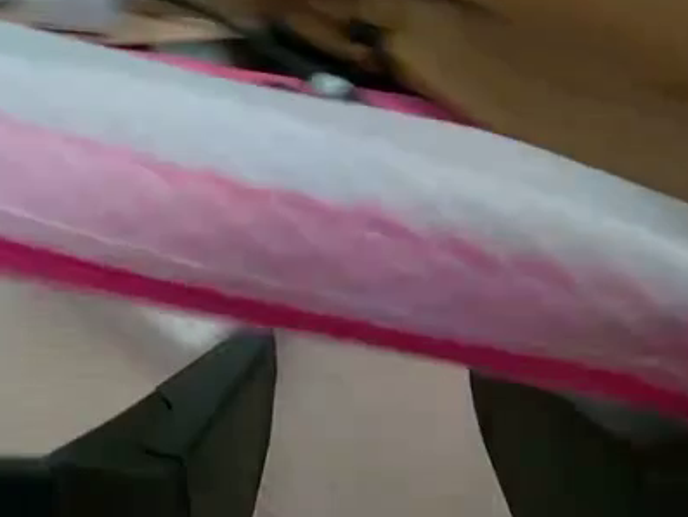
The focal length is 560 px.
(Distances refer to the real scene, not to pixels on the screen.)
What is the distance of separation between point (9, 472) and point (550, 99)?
7.78 inches

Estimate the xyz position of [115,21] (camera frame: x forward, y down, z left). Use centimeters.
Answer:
(26.5, -11.5, 11.1)

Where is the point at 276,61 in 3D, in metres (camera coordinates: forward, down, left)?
(0.258, -0.091, 0.031)

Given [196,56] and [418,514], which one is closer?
[418,514]

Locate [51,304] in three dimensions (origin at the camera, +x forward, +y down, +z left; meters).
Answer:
(0.161, 0.013, 0.086)

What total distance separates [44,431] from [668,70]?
0.656ft

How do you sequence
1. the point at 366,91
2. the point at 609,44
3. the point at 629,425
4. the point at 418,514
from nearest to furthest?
the point at 629,425
the point at 418,514
the point at 609,44
the point at 366,91

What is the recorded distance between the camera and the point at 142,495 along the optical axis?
4.6cm

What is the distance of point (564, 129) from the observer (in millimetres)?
196

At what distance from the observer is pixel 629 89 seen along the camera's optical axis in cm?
18.0

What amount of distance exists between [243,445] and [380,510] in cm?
6.4

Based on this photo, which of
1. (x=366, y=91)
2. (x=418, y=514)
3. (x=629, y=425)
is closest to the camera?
(x=629, y=425)

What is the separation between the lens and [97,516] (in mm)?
38

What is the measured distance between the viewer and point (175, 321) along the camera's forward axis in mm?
161

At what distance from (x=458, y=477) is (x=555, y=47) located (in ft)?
0.452

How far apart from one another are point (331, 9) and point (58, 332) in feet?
0.547

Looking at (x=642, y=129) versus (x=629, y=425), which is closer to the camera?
(x=629, y=425)

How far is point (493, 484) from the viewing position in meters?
0.137

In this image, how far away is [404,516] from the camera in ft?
0.424

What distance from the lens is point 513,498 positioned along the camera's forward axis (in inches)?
3.51

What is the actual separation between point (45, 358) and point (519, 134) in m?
0.170

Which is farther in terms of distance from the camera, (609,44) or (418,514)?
(609,44)

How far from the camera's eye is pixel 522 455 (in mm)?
86
